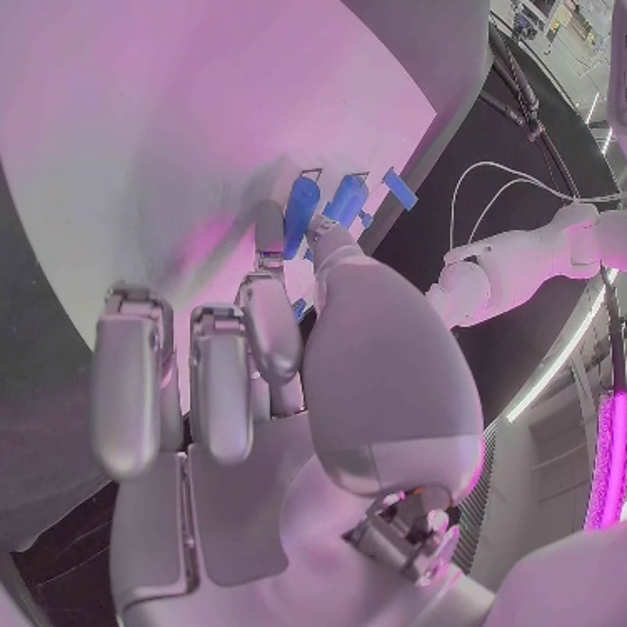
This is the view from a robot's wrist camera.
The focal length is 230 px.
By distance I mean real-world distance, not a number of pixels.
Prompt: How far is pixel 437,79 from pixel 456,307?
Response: Around 270 mm.

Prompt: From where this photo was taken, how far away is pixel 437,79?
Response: Pixel 437,79 sits about 165 mm away.

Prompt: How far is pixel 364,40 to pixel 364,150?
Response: ~85 mm

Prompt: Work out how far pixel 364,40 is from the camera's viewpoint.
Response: About 77 mm from the camera.

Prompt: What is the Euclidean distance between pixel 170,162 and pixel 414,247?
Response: About 778 mm, straight-line.

